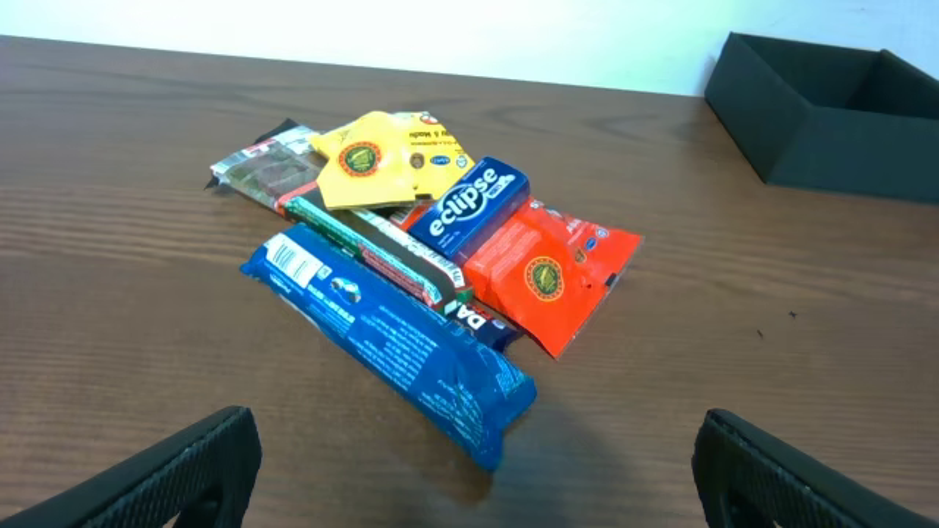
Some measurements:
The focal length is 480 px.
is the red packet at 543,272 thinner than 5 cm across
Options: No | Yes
No
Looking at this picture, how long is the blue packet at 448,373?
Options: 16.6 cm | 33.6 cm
16.6 cm
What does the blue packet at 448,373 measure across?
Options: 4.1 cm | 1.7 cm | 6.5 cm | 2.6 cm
4.1 cm
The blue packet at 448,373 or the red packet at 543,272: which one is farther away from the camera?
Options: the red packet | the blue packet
the red packet
